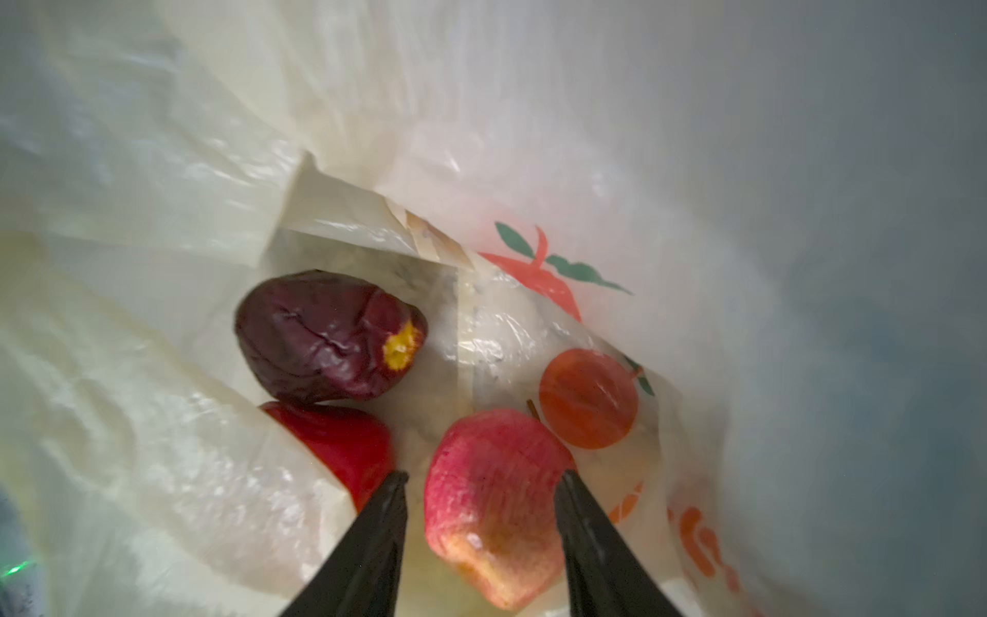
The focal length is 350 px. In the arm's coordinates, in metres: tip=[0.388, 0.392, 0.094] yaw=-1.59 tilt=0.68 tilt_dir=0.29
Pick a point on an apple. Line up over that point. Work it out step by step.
Apple: pixel (497, 503)
Spot straight below the gripper: (499, 480)
Gap right in the picture ≈ -0.001 m
Gap up in the picture ≈ -0.006 m
Picture right, in the arm's axes = (cos(yaw), sin(yaw)) = (cos(-1.59), sin(-1.59)) = (-0.019, -1.000)
Picture up, in the arm's axes = (-sin(yaw), cos(yaw)) = (1.000, -0.019)
Move = gap right × picture right + gap up × picture up = -0.001 × (-0.019, -1.000) + (-0.006) × (1.000, -0.019) = (-0.006, 0.001) m
Target = tip + move = (0.388, 0.392) + (-0.006, 0.001) = (0.382, 0.393) m
Distance to move = √((-0.006)² + 0.001²) = 0.006 m
Lined up before the move (within 0.02 m)? 0.006 < 0.02, so yes
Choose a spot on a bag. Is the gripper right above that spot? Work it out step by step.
Bag: pixel (177, 480)
Spot straight below the gripper: (499, 480)
Gap right in the picture ≈ -0.096 m
Gap up in the picture ≈ 0.000 m
Picture right, in the arm's axes = (cos(yaw), sin(yaw)) = (cos(-1.59), sin(-1.59)) = (-0.019, -1.000)
Picture up, in the arm's axes = (-sin(yaw), cos(yaw)) = (1.000, -0.019)
Move = gap right × picture right + gap up × picture up = -0.096 × (-0.019, -1.000) + 0.000 × (1.000, -0.019) = (0.002, 0.096) m
Target = tip + move = (0.388, 0.392) + (0.002, 0.096) = (0.390, 0.488) m
Distance to move = √(0.002² + 0.096²) = 0.096 m
Lined up (within 0.02 m)? 0.096 ≥ 0.02, so no
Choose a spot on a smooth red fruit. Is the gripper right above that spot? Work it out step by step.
Smooth red fruit: pixel (341, 448)
Spot straight below the gripper: (499, 480)
Gap right in the picture ≈ -0.067 m
Gap up in the picture ≈ 0.004 m
Picture right, in the arm's axes = (cos(yaw), sin(yaw)) = (cos(-1.59), sin(-1.59)) = (-0.019, -1.000)
Picture up, in the arm's axes = (-sin(yaw), cos(yaw)) = (1.000, -0.019)
Move = gap right × picture right + gap up × picture up = -0.067 × (-0.019, -1.000) + 0.004 × (1.000, -0.019) = (0.005, 0.067) m
Target = tip + move = (0.388, 0.392) + (0.005, 0.067) = (0.393, 0.459) m
Distance to move = √(0.005² + 0.067²) = 0.067 m
Lined up (within 0.02 m)? 0.067 ≥ 0.02, so no
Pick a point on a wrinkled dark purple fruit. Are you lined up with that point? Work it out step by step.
Wrinkled dark purple fruit: pixel (326, 337)
Spot straight below the gripper: (499, 480)
Gap right in the picture ≈ -0.068 m
Gap up in the picture ≈ 0.044 m
Picture right, in the arm's axes = (cos(yaw), sin(yaw)) = (cos(-1.59), sin(-1.59)) = (-0.019, -1.000)
Picture up, in the arm's axes = (-sin(yaw), cos(yaw)) = (1.000, -0.019)
Move = gap right × picture right + gap up × picture up = -0.068 × (-0.019, -1.000) + 0.044 × (1.000, -0.019) = (0.045, 0.067) m
Target = tip + move = (0.388, 0.392) + (0.045, 0.067) = (0.433, 0.459) m
Distance to move = √(0.045² + 0.067²) = 0.081 m
Lined up (within 0.02 m)? 0.081 ≥ 0.02, so no
